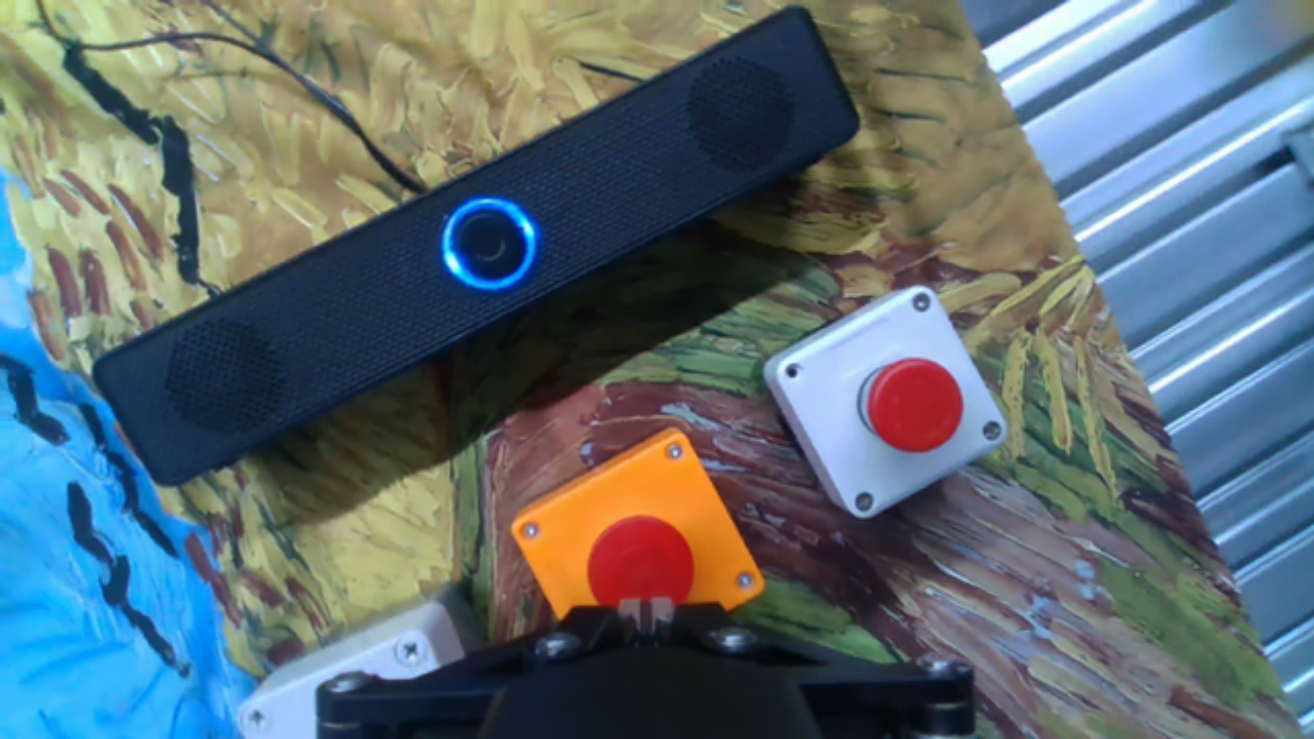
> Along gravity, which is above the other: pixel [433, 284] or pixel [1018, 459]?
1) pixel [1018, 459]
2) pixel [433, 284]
2) pixel [433, 284]
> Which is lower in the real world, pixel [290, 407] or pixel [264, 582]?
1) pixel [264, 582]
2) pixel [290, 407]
1) pixel [264, 582]
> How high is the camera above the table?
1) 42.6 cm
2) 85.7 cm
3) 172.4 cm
1) 42.6 cm
